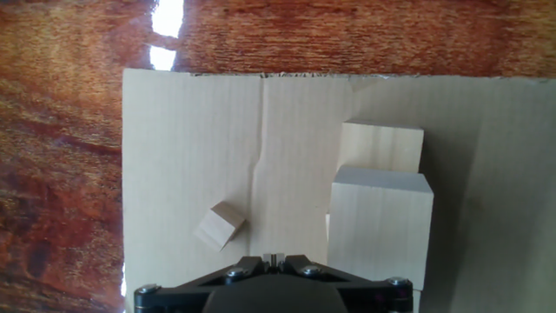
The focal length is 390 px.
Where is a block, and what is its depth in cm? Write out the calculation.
Position in the image: (380, 200)
Edges: (330, 222), (428, 232)
Apparent size = √((428 − 330)² + (232 − 222)²) = 99 px
Actual size ≈ 5.8 cm
Distance = focal length × actual size / apparent size = 390 × 5.8 / 99 = 22.8 cm
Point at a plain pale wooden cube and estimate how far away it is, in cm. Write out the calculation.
Position in the image: (222, 221)
Edges: (206, 242), (232, 209)
Apparent size = √((232 − 206)² + (242 − 209)²) = 42 px
Actual size ≈ 3.9 cm
Distance = focal length × actual size / apparent size = 390 × 3.9 / 42 = 36.2 cm
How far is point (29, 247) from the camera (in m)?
0.468
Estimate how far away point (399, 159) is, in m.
0.287
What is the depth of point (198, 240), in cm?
40.3
